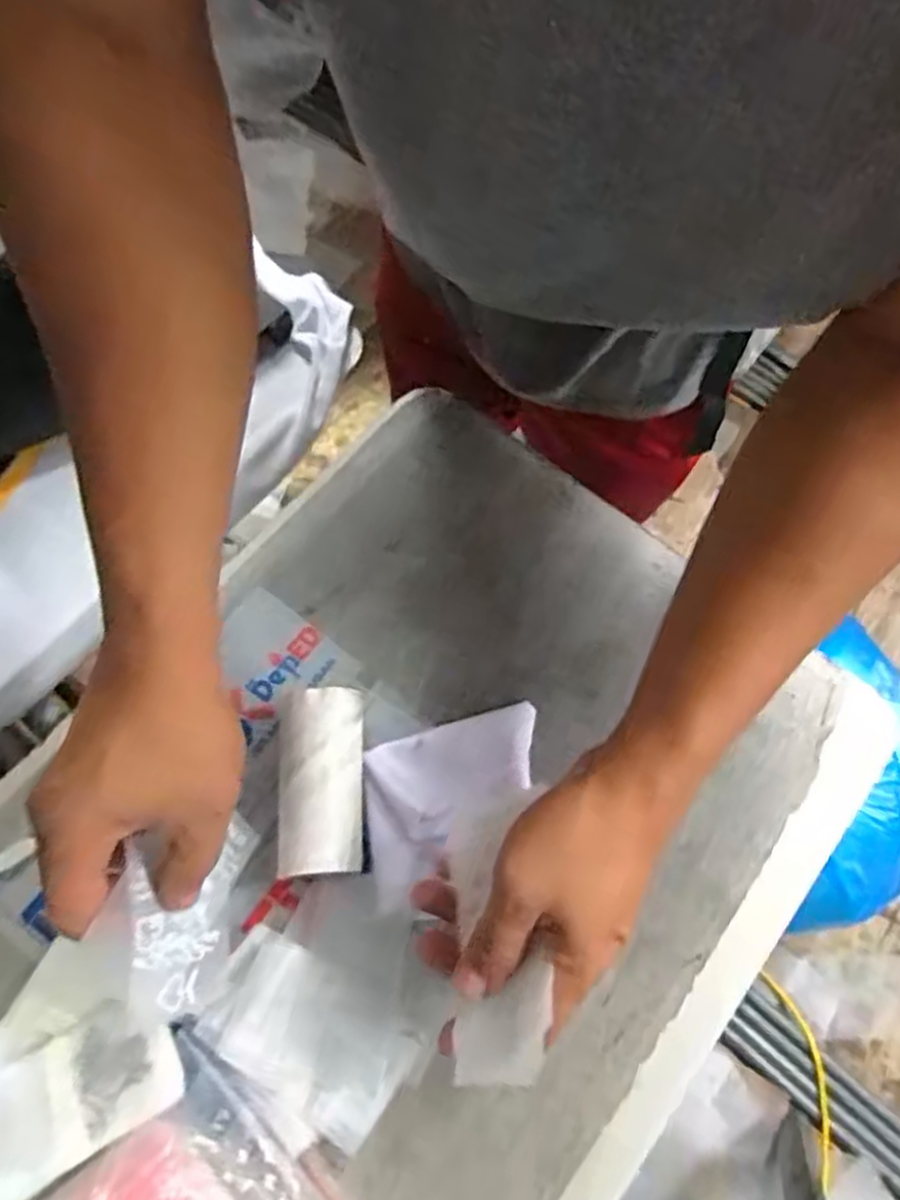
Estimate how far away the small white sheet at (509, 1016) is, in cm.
32.2
